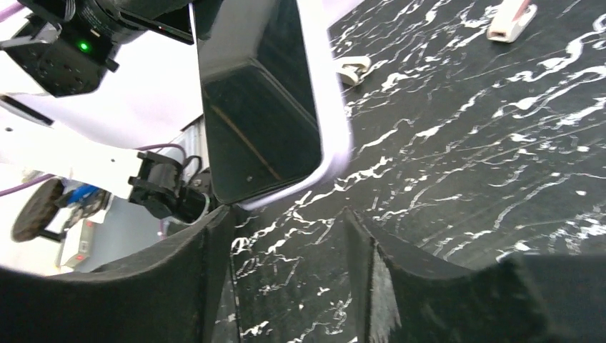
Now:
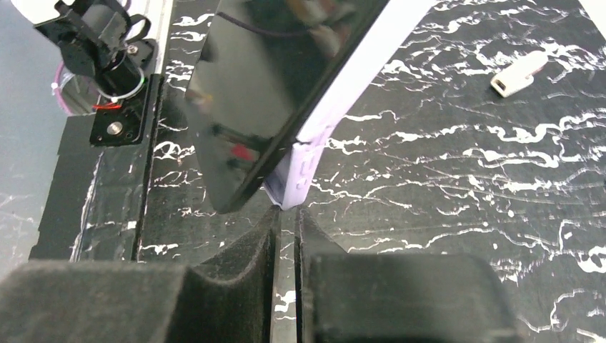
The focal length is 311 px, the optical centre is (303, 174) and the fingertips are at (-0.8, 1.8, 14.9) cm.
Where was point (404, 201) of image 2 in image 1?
[451, 193]
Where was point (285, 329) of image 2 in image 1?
out of view
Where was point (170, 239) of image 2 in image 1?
[260, 318]
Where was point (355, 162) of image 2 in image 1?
[389, 180]
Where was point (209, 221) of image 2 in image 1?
[285, 290]
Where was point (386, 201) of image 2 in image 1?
[433, 202]
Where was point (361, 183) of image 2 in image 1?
[402, 196]
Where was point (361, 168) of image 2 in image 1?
[396, 183]
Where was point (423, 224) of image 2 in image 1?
[482, 207]
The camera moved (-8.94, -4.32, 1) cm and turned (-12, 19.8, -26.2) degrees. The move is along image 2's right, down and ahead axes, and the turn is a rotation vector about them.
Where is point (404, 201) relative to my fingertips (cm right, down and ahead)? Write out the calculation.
Same point in image 1: (451, 193)
Lens distortion: small
Corrected for the turn = (451, 193) rotated by (12, -19.8, 26.2) degrees = (329, 165)
Disparity in x = 329 - 404 = -75 px
Pixels from centre = 329 - 303 = 26 px
Depth = (focal length × move right - pixels from centre × move ahead) / disparity = (311 × (-8.94) - 26 × 1) / (-75) = (-2780.34 - 26) / (-75) = -2806.34 / (-75) = 37.4 cm
Right of the camera = (x - centre x) × depth / focal length = (404 - 303) × 37.4 / 311 = 12.1 cm
Down from the camera = (y - centre y) × depth / focal length = (201 - 174) × 37.4 / 311 = 3.2 cm
Offset = (right, down, depth) - fingertips = (12.1, 3.2, 37.4) - (-0.8, 1.8, 14.9) = (12.9, 1.4, 22.5) cm
Between the fingers? no
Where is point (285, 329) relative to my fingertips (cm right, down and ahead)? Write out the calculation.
Same point in image 1: out of view, so can't triangulate
Depth by eye ≈ 32.0 cm
Right of the camera = (x - centre x) × depth / focal length = (285 - 303) × 32.0 / 311 = -1.9 cm
Down from the camera = (y - centre y) × depth / focal length = (329 - 174) × 32.0 / 311 = 15.9 cm
Offset = (right, down, depth) - fingertips = (-1.9, 15.9, 32.0) - (-0.8, 1.8, 14.9) = (-1.1, 14.1, 17.1) cm
Between the fingers? no
